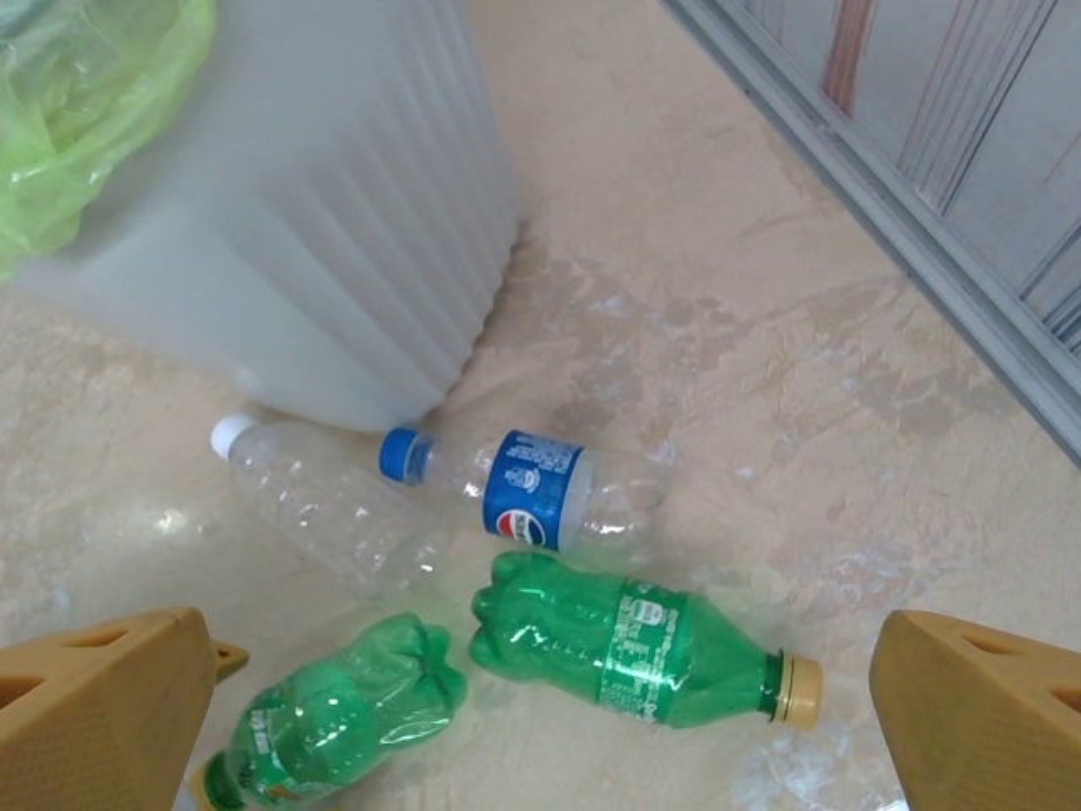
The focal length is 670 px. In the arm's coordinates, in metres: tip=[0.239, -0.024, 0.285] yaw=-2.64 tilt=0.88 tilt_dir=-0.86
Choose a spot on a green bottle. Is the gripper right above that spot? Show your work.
Green bottle: pixel (647, 651)
Where the gripper would land: (661, 664)
Error right in the image ≈ -0.005 m
Error up in the image ≈ 0.005 m
Image right, in the arm's axes = (cos(yaw), sin(yaw)) = (cos(-2.64), sin(-2.64)) = (-0.877, -0.481)
Image up, in the arm's axes = (-sin(yaw), cos(yaw)) = (0.481, -0.877)
Move = error right · image right + error up · image up = -0.005 · (-0.877, -0.481) + 0.005 · (0.481, -0.877) = (0.007, -0.002) m
New position = tip + move = (0.239, -0.024) + (0.007, -0.002) = (0.246, -0.026) m
Distance to move = √(0.007² + (-0.002)²) = 0.007 m
Lined up (within 0.02 m)? 0.007 < 0.02, so yes
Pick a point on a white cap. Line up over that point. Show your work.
White cap: pixel (230, 426)
Where the gripper would land: (661, 664)
Error right in the image ≈ -0.254 m
Error up in the image ≈ 0.134 m
Image right, in the arm's axes = (cos(yaw), sin(yaw)) = (cos(-2.64), sin(-2.64)) = (-0.877, -0.481)
Image up, in the arm's axes = (-sin(yaw), cos(yaw)) = (0.481, -0.877)
Move = error right · image right + error up · image up = -0.254 · (-0.877, -0.481) + 0.134 · (0.481, -0.877) = (0.287, 0.005) m
New position = tip + move = (0.239, -0.024) + (0.287, 0.005) = (0.526, -0.019) m
Distance to move = √(0.287² + 0.005²) = 0.287 m
Lined up already (within 0.02 m)? 0.287 ≥ 0.02, so no
